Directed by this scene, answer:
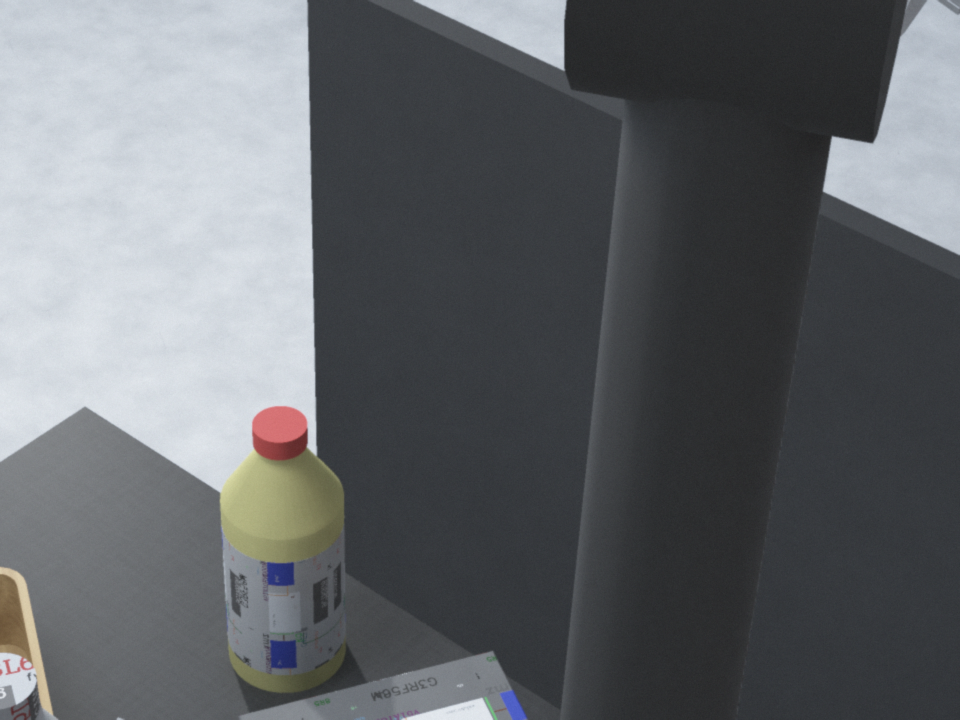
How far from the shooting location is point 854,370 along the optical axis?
1346 millimetres

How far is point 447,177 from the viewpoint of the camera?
1504 millimetres

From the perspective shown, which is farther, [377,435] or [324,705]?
[377,435]

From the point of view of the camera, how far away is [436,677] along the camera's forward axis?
1.207 metres

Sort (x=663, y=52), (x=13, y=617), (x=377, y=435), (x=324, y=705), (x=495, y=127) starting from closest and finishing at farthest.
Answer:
1. (x=663, y=52)
2. (x=324, y=705)
3. (x=13, y=617)
4. (x=495, y=127)
5. (x=377, y=435)

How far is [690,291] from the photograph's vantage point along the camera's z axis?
64.4 centimetres

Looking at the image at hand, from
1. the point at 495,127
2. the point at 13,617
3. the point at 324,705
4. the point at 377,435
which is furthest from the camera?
the point at 377,435

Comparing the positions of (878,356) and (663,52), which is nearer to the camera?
(663,52)

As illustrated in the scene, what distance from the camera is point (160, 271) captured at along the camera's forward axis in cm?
287.7

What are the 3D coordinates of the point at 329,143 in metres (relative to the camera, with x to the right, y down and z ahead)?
(-0.104, -0.150, 1.569)

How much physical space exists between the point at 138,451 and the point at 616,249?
844 mm

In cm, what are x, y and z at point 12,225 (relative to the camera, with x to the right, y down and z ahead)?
(-60.7, -17.5, 294.3)

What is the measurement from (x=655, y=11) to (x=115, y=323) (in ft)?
7.410

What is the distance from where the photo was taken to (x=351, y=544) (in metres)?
1.800

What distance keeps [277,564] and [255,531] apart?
0.024 metres

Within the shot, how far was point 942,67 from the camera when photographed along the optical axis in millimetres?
3309

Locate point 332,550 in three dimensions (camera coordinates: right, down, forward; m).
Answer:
(-0.082, 0.105, 1.254)

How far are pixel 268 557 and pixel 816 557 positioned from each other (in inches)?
15.47

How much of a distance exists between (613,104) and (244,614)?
1.260 feet

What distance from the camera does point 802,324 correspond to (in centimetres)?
135.5

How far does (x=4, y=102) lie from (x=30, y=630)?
79.49 inches

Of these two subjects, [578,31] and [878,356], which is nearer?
[578,31]

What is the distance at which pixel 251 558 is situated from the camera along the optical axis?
124.1 cm
